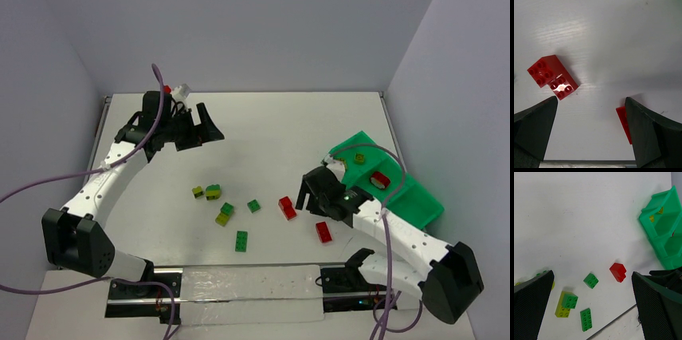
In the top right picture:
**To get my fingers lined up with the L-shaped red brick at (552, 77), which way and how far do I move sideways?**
5.3 cm to the left

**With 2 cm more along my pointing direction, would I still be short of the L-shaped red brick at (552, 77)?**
yes

